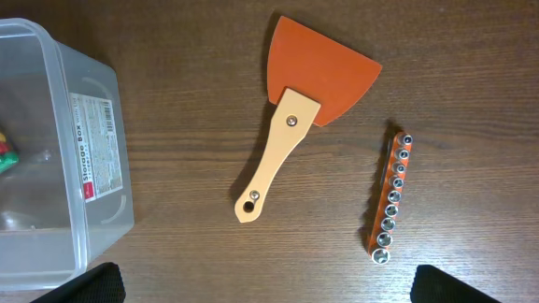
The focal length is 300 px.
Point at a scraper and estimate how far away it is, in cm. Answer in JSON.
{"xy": [321, 75], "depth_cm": 26.7}
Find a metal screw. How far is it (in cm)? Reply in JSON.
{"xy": [290, 121], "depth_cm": 27.4}
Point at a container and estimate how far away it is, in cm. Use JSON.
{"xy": [49, 211], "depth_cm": 31.8}
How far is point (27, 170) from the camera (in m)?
0.314
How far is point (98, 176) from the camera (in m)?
0.243
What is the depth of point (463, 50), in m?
0.268
